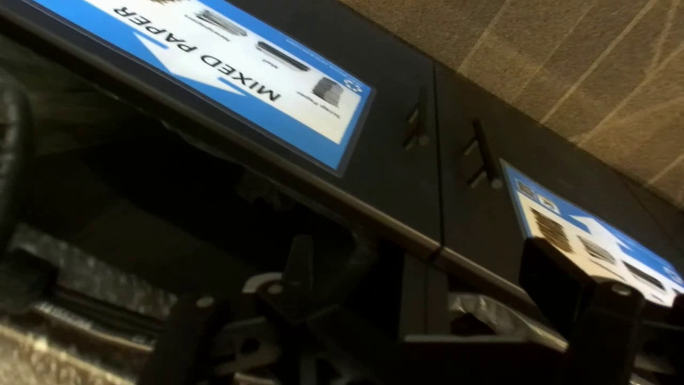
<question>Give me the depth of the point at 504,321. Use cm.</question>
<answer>approx. 31.3 centimeters</answer>
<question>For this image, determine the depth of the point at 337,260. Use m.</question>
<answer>approx. 0.332 meters</answer>
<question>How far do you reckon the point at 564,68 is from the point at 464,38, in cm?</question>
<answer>approx. 22.1 centimeters</answer>
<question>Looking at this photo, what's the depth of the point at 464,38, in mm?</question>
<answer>approx. 832 millimeters</answer>
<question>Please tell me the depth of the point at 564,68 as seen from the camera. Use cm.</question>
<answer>approx. 83.0 centimeters</answer>
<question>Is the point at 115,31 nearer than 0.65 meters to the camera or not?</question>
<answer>yep</answer>
